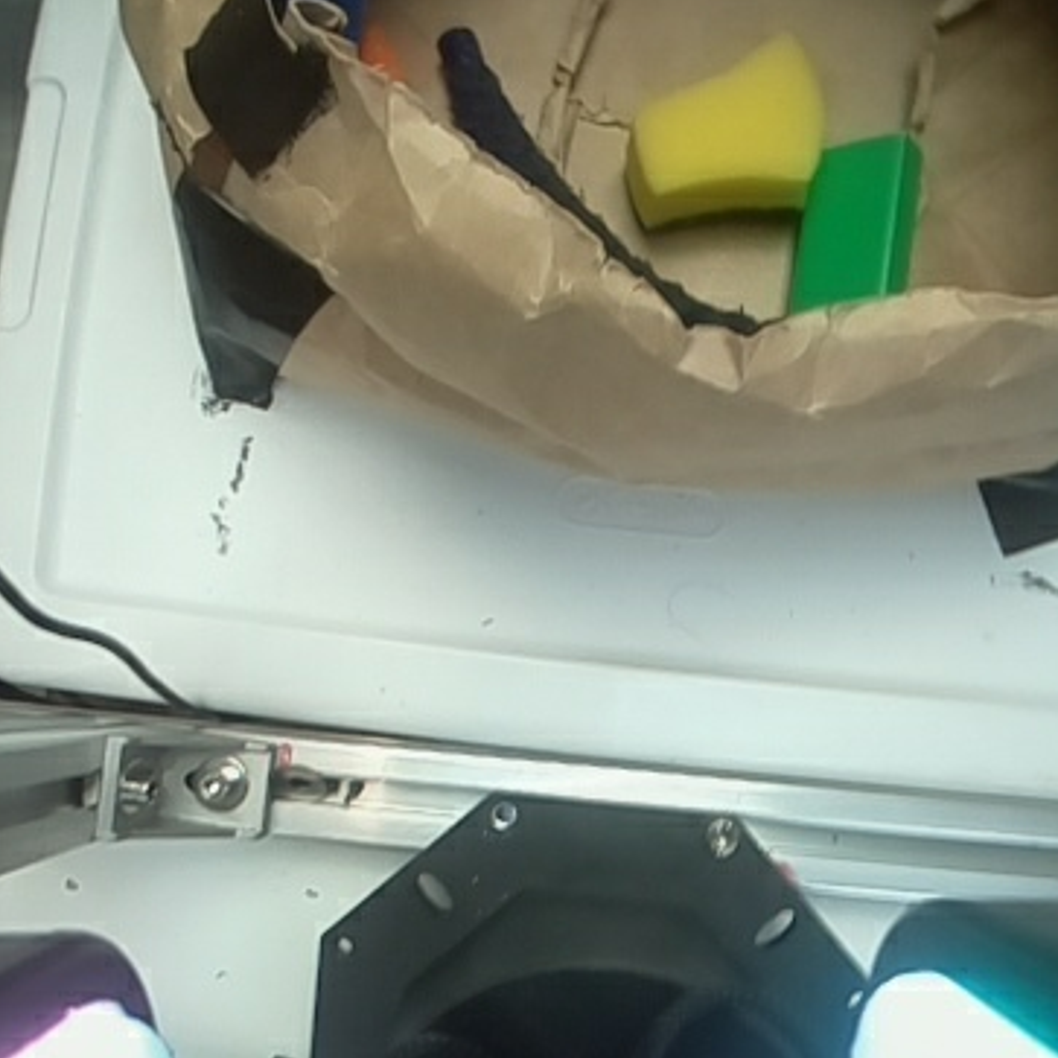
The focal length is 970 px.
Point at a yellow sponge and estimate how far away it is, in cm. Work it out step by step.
Position in the image: (730, 144)
Edge pixels: (632, 142), (823, 118)
Size in pixels = sqrt((823 - 632)**2 + (142 - 118)**2) = 193 px
Real size ~ 5.3 cm
Depth = focal length * real size / size in pixels = 970 * 5.3 / 193 = 26.6 cm
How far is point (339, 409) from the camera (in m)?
0.284
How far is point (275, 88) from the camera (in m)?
0.165
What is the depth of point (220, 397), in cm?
28.4
